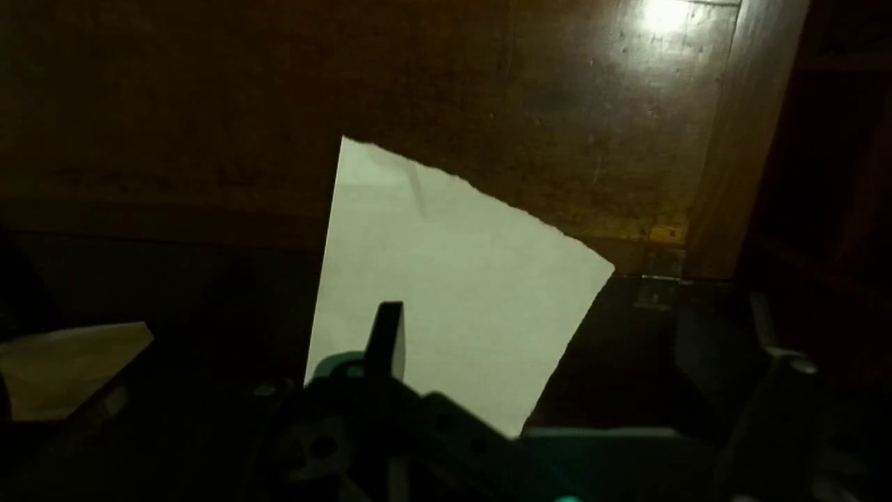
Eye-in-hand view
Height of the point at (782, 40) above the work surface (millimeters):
0
